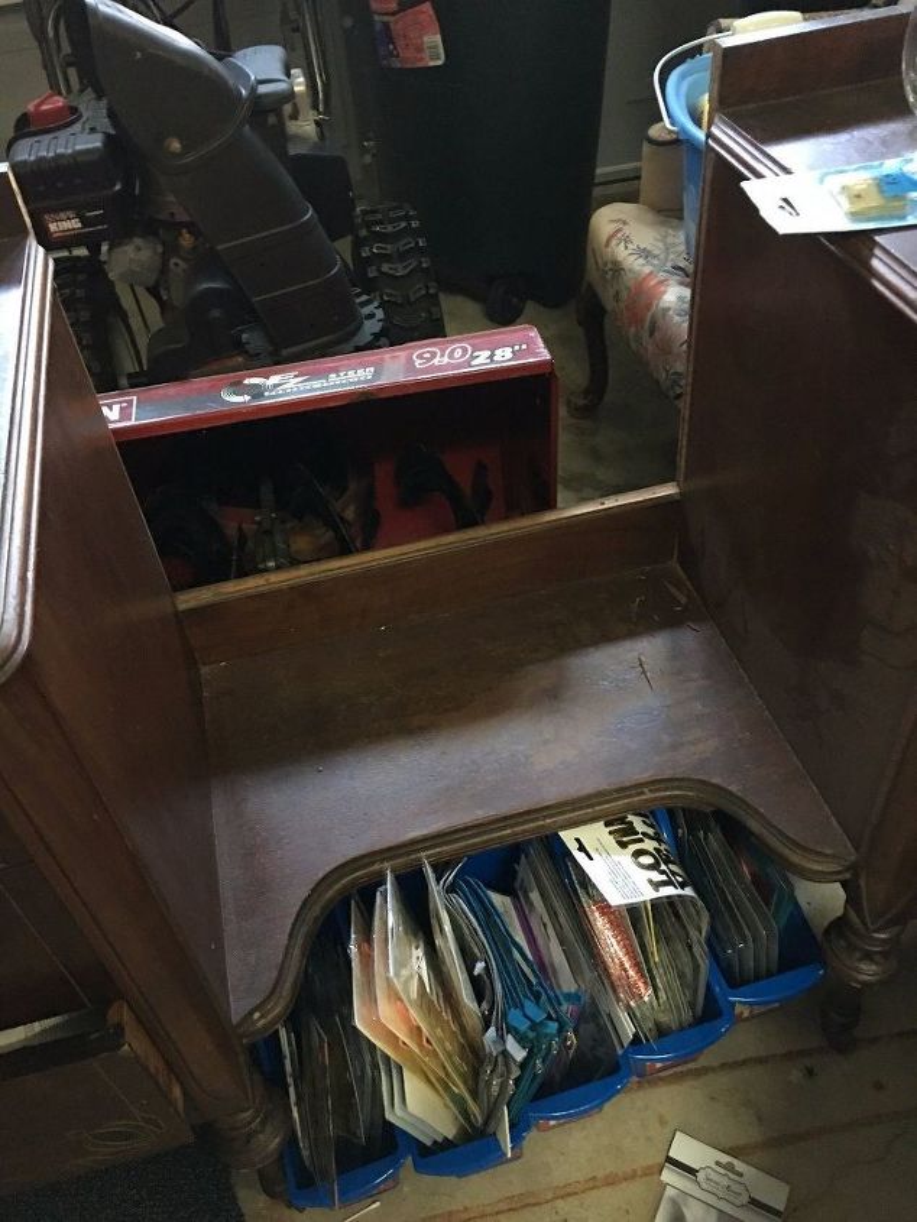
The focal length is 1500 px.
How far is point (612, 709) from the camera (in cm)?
146.6
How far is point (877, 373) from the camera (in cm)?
113.6
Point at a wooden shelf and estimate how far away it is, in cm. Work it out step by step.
Position in the image: (476, 751)
Edges: (216, 816), (749, 686)
Apparent size = √((749 − 216)² + (816 − 686)²) = 549 px
Real size ≈ 53.0 cm
Depth = focal length × real size ÷ apparent size = 1500 × 53.0 ÷ 549 = 144.8 cm
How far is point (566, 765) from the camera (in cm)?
141.4
